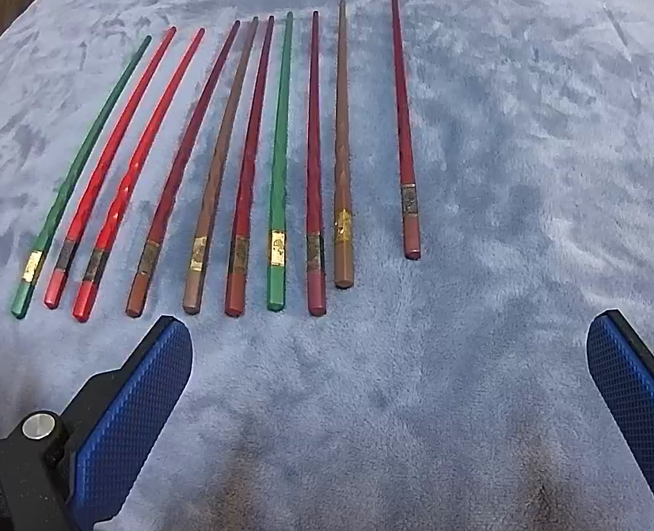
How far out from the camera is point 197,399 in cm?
20.2

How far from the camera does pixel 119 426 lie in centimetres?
8.5

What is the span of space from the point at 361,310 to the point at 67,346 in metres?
0.147

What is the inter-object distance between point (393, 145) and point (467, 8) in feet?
0.509

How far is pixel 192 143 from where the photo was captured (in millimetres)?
276

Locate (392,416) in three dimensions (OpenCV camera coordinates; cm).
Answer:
(2.5, 6.1, 19.0)

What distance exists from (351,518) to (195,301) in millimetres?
115

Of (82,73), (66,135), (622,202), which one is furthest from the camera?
(82,73)

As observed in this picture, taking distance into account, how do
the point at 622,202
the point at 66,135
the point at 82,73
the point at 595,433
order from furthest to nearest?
the point at 82,73 > the point at 66,135 > the point at 622,202 > the point at 595,433

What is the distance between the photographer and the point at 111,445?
8.1 cm

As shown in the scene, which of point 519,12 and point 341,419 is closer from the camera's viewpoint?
point 341,419

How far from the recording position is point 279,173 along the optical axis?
25.5cm

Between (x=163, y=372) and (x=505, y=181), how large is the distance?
0.641ft

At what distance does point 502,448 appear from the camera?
177mm

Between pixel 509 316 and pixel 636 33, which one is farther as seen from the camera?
pixel 636 33

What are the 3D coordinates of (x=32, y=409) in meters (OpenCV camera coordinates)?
(-0.146, 0.076, 0.204)

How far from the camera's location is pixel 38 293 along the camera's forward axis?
0.237 meters

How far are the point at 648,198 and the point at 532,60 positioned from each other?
12.6 centimetres

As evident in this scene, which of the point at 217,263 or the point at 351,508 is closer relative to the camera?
the point at 351,508

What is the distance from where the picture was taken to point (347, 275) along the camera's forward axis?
21.9 centimetres

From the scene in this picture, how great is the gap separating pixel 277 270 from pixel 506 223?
4.38 inches

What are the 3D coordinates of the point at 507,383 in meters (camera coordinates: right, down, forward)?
(0.072, 0.051, 0.189)

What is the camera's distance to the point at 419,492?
0.173 metres
